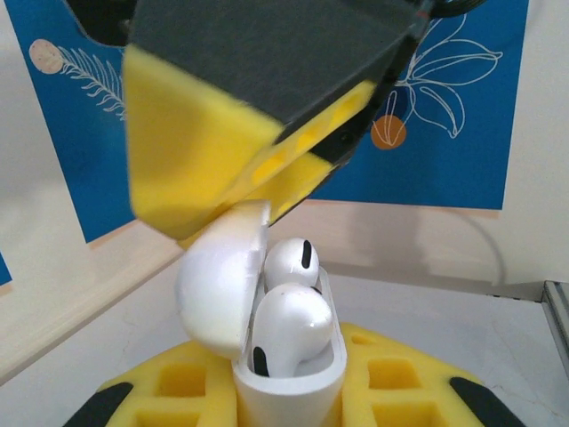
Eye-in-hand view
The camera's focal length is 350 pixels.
Of the spot at pixel 519,347 and the white charging case at 289,396, the one farther from the camera is the spot at pixel 519,347.
The depth of the spot at pixel 52,279 is 57.0 centimetres.
The depth at the spot at pixel 189,262 is 6.6 centimetres.
Between the spot at pixel 164,219 and the spot at pixel 418,164, the nearer to the camera turns out to be the spot at pixel 164,219.
From the lens, the spot at pixel 44,141 is about 54.5 centimetres away.
Judging by eye, the spot at pixel 96,356 is 52.9 centimetres from the camera.
Going straight from the spot at pixel 189,262 to the spot at pixel 96,356 covers 57.6 centimetres.
